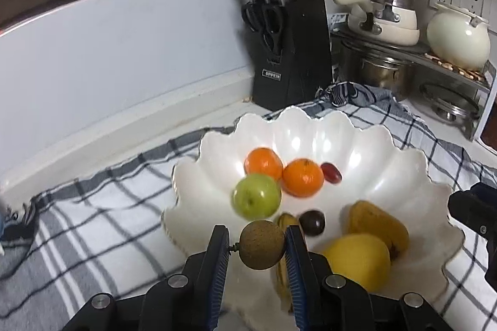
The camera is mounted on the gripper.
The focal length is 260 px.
**Say someone nudges the bowl at column 382, row 174 straight away from the middle of the picture. Would it slide left or right?**
Right

**To keep the part of the checked cloth at column 100, row 237 in the shot while discarding one half, right or left, which half goes?**
Right

